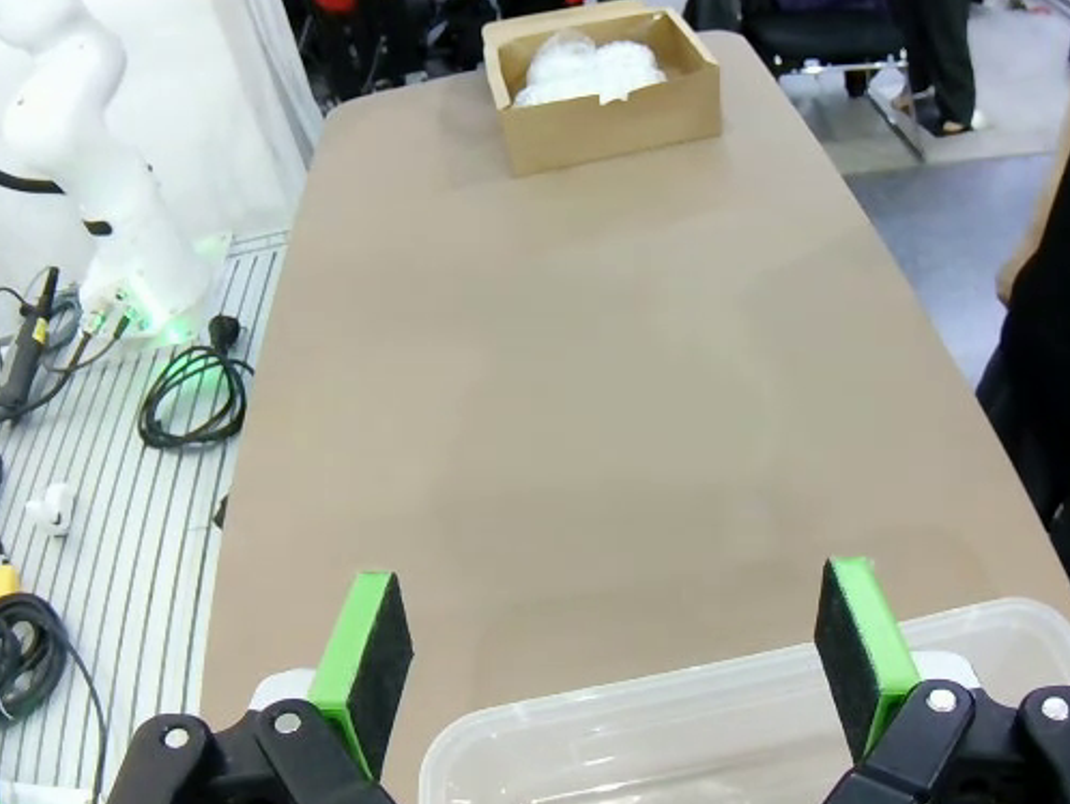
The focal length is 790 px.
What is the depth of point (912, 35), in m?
2.263
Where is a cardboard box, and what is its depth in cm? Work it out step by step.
Position in the image: (548, 136)
Endpoints: (494, 101), (711, 58)
Span in pixels = sqrt((711 - 494)^2 + (101 - 58)^2) = 221 px
Physical span ≈ 23.7 cm
Depth = focal length * physical span / span in pixels = 790 * 23.7 / 221 = 84.7 cm
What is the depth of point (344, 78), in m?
2.250
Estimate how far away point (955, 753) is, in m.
0.084
